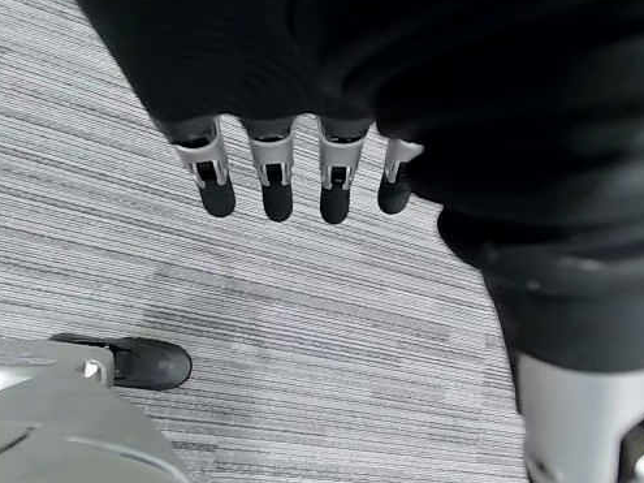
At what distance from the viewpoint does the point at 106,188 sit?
572 millimetres

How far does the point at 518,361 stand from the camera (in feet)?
0.233

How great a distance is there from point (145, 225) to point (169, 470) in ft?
1.581

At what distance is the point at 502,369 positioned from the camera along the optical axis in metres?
0.786

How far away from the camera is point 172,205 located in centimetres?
60.1

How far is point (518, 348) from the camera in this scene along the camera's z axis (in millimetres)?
67

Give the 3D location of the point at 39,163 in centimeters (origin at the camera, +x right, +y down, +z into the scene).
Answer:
(-37.1, -10.1, 54.8)

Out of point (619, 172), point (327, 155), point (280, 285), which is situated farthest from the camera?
point (280, 285)

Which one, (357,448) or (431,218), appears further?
(431,218)

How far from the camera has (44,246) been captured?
1.754 feet

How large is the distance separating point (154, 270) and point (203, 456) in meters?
0.274

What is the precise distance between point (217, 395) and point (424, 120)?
59.9 cm

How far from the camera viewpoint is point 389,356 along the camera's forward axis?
69.7 centimetres

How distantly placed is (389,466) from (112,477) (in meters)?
0.638

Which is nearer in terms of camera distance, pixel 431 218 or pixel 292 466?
pixel 292 466

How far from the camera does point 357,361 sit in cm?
67.2

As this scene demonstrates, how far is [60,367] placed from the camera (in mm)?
317

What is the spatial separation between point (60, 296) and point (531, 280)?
1.988 feet

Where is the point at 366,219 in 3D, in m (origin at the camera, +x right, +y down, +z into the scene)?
(0.079, -0.038, 0.722)

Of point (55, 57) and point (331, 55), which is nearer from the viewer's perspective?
point (331, 55)

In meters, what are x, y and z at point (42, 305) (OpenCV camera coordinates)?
(-0.359, 0.083, 0.523)

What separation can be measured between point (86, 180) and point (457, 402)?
0.708m

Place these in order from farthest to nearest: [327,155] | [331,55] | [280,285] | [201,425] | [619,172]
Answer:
[280,285]
[201,425]
[327,155]
[331,55]
[619,172]
